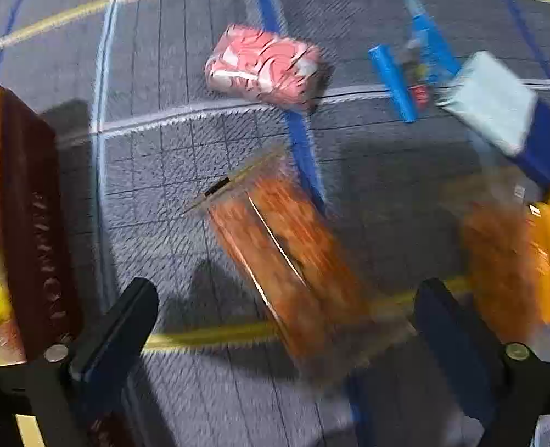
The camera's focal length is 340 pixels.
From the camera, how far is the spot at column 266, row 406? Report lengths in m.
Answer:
Measured from the camera, the spot at column 266, row 406 is 0.135 metres away.
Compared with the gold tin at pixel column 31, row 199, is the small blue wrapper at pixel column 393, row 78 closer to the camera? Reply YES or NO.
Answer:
NO
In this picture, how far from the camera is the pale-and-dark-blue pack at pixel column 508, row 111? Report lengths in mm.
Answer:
From the lens, the pale-and-dark-blue pack at pixel column 508, row 111 is about 149 millimetres away.
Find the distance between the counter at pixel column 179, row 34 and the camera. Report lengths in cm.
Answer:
Along the camera's viewing axis, the counter at pixel column 179, row 34 is 17.2 centimetres out.
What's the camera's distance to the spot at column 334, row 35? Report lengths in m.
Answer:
The spot at column 334, row 35 lies at roughly 0.172 metres from the camera.
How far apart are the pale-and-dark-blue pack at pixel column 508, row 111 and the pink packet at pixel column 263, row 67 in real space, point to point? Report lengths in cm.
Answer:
The Euclidean distance from the pale-and-dark-blue pack at pixel column 508, row 111 to the pink packet at pixel column 263, row 67 measures 13.7 centimetres.
